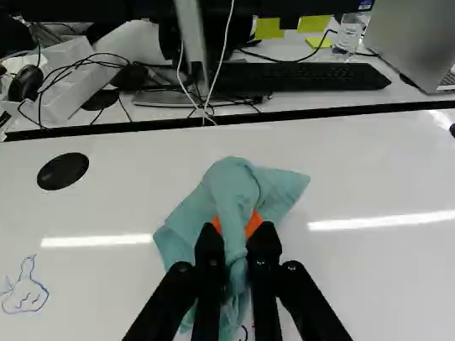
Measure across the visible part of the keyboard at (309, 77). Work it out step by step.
True size ≈ 41.5 cm
Opposite edges: (217, 78), (384, 77)
Apparent size = √((384 − 217)² + (78 − 77)²) = 167 px
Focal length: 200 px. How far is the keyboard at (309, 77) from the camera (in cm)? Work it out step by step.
Depth = focal length × true size ÷ apparent size = 200 × 41.5 ÷ 167 = 49.7 cm
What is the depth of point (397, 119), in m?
0.442
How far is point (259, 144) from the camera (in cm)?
40.2
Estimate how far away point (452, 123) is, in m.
0.432
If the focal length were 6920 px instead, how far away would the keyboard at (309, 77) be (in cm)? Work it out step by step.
Depth = focal length × true size ÷ apparent size = 6920 × 41.5 ÷ 167 = 1719.6 cm
